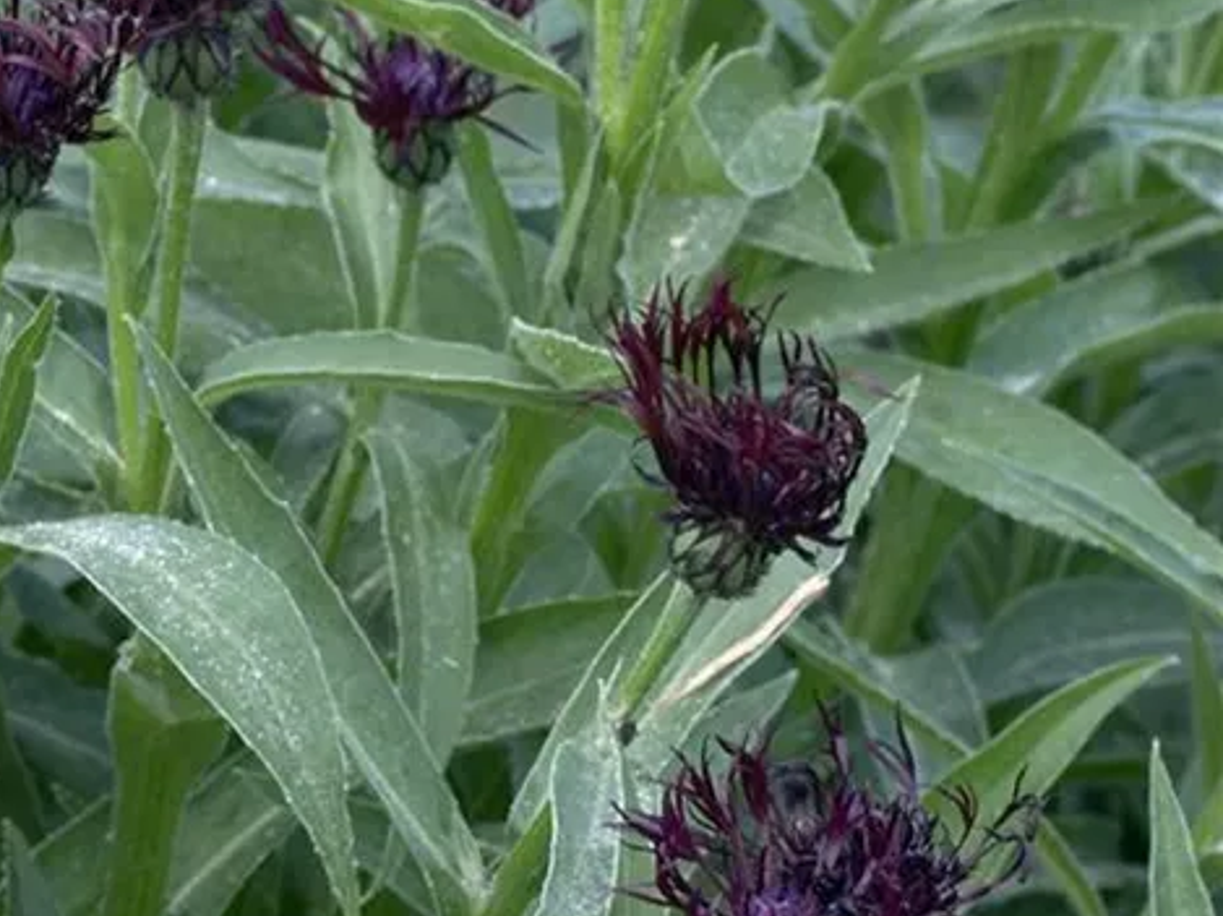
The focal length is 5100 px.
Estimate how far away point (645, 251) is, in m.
0.813
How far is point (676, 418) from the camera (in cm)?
67.6
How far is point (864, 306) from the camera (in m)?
0.866
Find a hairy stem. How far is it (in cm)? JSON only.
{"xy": [371, 397], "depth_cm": 80.5}
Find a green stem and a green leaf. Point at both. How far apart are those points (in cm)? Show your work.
Green stem: at (170, 296), depth ≈ 73.4 cm
Green leaf: at (332, 635), depth ≈ 71.6 cm
Offset across the image ≈ 5.3 cm
Depth offset = 73.4 - 71.6 = 1.8 cm
Straight-line distance = √(offset across the image² + depth offset²) = √(5.3² + 1.8²) = 5.6 cm
